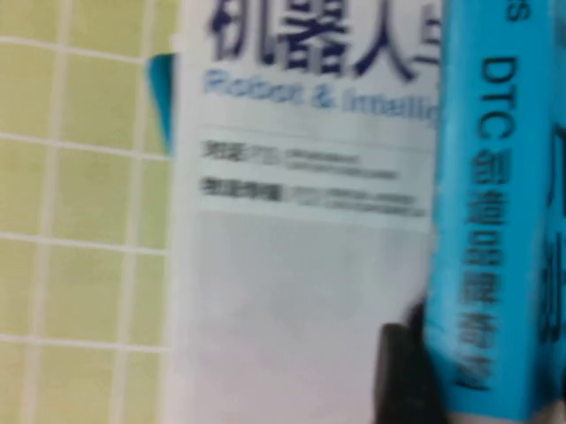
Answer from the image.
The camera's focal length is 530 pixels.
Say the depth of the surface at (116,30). Its depth is about 280 millimetres.
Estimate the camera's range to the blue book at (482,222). Approximately 96 millimetres.
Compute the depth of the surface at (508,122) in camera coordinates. Roughly 96 millimetres from the viewpoint.
